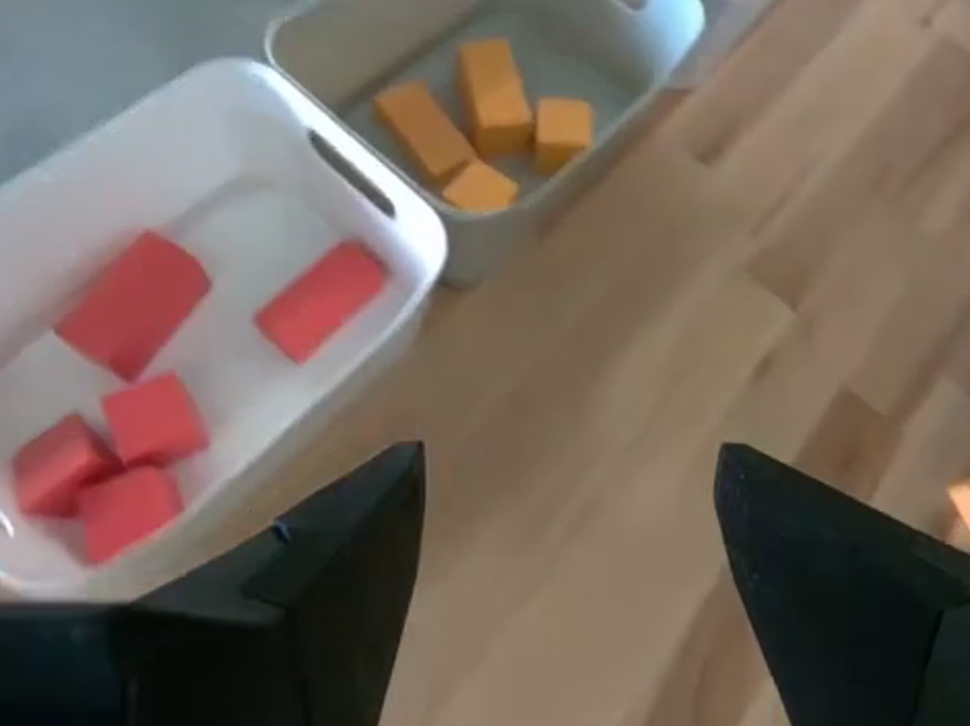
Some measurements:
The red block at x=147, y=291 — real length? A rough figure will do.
approx. 6 centimeters
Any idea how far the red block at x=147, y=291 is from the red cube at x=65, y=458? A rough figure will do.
approx. 8 centimeters
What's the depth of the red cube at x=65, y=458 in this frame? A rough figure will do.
approx. 27 centimeters
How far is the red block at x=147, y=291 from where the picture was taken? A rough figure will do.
approx. 30 centimeters
